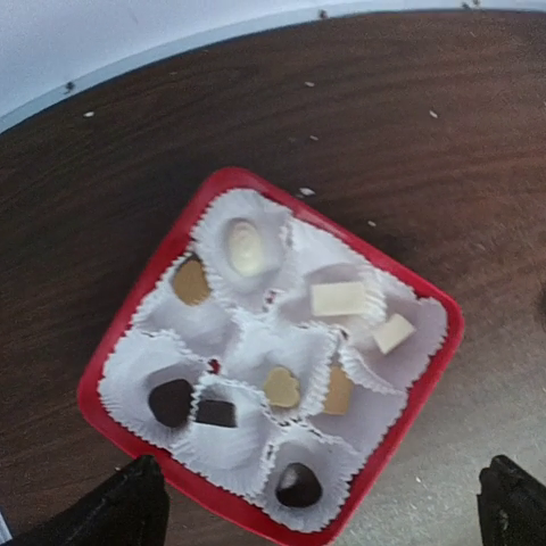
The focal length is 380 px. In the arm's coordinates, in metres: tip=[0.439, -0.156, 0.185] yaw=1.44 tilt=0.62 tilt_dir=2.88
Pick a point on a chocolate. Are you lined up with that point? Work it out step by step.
Chocolate: at (281, 388)
Where the gripper would land, going straight down: (301, 409)
Gap right in the picture ≈ -0.014 m
Gap up in the picture ≈ 0.013 m
Picture right, in the arm's axes = (cos(yaw), sin(yaw)) = (cos(1.44), sin(1.44)) = (0.130, 0.991)
Picture up, in the arm's axes = (-sin(yaw), cos(yaw)) = (-0.991, 0.130)
Move = gap right * picture right + gap up * picture up = -0.014 * (0.130, 0.991) + 0.013 * (-0.991, 0.130) = (-0.015, -0.012) m
New position = tip + move = (0.439, -0.156) + (-0.015, -0.012) = (0.424, -0.168) m
Distance to move = sqrt((-0.015)^2 + (-0.012)^2) = 0.019 m
Lined up (within 0.02 m)? 0.019 < 0.02, so yes
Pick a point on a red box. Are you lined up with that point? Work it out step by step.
Red box: at (226, 183)
Where the gripper would land, going straight down: (301, 409)
Gap right in the picture ≈ -0.050 m
Gap up in the picture ≈ 0.139 m
Picture right, in the arm's axes = (cos(yaw), sin(yaw)) = (cos(1.44), sin(1.44)) = (0.130, 0.991)
Picture up, in the arm's axes = (-sin(yaw), cos(yaw)) = (-0.991, 0.130)
Move = gap right * picture right + gap up * picture up = -0.050 * (0.130, 0.991) + 0.139 * (-0.991, 0.130) = (-0.144, -0.031) m
New position = tip + move = (0.439, -0.156) + (-0.144, -0.031) = (0.295, -0.187) m
Distance to move = sqrt((-0.144)^2 + (-0.031)^2) = 0.147 m
Lined up (within 0.02 m)? 0.147 >= 0.02, so no
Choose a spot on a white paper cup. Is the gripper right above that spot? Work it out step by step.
White paper cup: at (140, 377)
Where the gripper would land, going straight down: (301, 409)
Gap right in the picture ≈ -0.110 m
Gap up in the picture ≈ 0.017 m
Picture right, in the arm's axes = (cos(yaw), sin(yaw)) = (cos(1.44), sin(1.44)) = (0.130, 0.991)
Picture up, in the arm's axes = (-sin(yaw), cos(yaw)) = (-0.991, 0.130)
Move = gap right * picture right + gap up * picture up = -0.110 * (0.130, 0.991) + 0.017 * (-0.991, 0.130) = (-0.031, -0.107) m
New position = tip + move = (0.439, -0.156) + (-0.031, -0.107) = (0.408, -0.263) m
Distance to move = sqrt((-0.031)^2 + (-0.107)^2) = 0.111 m
Lined up (within 0.02 m)? 0.111 >= 0.02, so no
